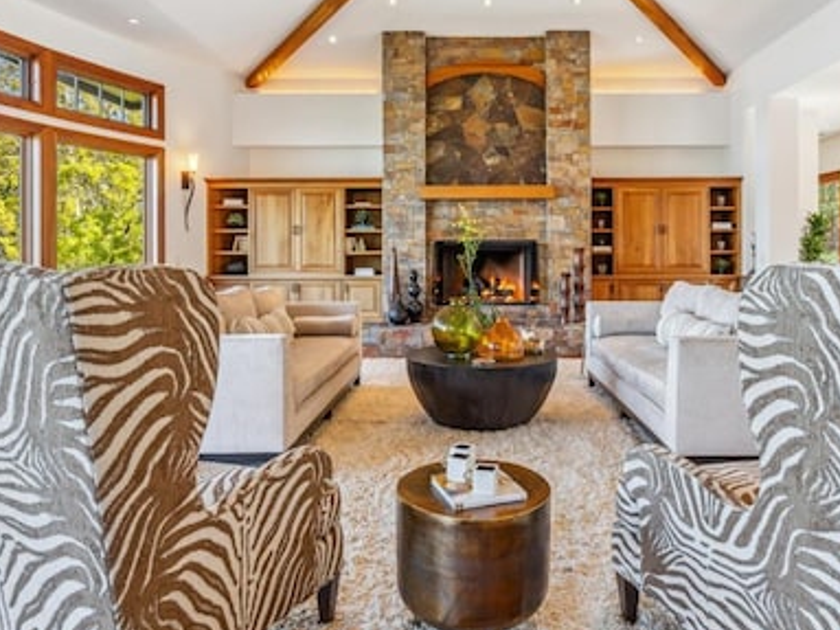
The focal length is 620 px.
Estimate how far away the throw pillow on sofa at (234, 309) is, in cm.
409.4
